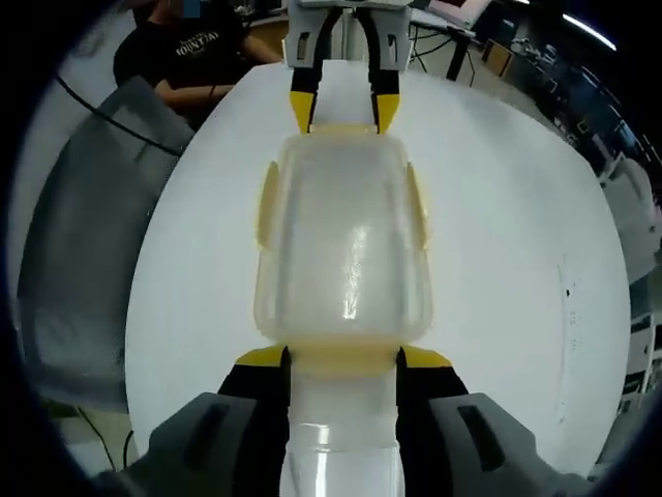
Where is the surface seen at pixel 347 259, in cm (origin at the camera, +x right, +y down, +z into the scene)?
(0.5, 0.5, 14.2)

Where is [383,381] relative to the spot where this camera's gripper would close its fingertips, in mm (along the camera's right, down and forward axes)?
(25, 53, 30)

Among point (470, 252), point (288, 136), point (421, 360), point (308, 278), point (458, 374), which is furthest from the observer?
point (288, 136)

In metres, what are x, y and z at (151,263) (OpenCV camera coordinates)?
(-0.220, 0.013, 0.186)

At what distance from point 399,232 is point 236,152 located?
9.07 inches

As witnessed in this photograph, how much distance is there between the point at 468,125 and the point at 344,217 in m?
0.32

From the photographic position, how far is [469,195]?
8.92 inches

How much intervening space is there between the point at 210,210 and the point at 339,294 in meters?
0.18

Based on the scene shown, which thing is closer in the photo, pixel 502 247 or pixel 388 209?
pixel 388 209

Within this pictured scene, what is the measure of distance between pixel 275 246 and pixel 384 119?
0.14 m

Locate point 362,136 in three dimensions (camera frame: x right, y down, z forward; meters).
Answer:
(0.020, -0.102, 0.174)

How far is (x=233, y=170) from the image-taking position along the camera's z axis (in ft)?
0.75

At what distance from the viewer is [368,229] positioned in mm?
148

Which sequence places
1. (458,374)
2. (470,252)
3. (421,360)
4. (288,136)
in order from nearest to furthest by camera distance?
(421,360), (458,374), (470,252), (288,136)

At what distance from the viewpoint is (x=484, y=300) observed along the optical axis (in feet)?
0.60

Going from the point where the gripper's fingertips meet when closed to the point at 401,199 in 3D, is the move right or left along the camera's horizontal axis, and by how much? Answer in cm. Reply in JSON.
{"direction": "right", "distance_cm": 3.5}

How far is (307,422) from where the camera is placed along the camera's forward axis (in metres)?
0.14

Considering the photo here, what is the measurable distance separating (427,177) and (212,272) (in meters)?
0.26

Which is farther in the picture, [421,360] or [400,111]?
[400,111]

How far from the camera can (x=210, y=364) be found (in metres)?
0.16

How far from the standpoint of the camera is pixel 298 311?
0.13 metres

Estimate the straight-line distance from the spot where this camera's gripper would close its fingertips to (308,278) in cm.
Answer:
5.1

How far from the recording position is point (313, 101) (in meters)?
0.15

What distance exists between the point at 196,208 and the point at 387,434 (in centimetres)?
30.5

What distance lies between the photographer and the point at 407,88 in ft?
1.03

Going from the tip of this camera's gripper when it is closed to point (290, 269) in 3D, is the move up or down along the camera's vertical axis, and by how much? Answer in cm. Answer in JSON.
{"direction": "up", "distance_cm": 4.4}
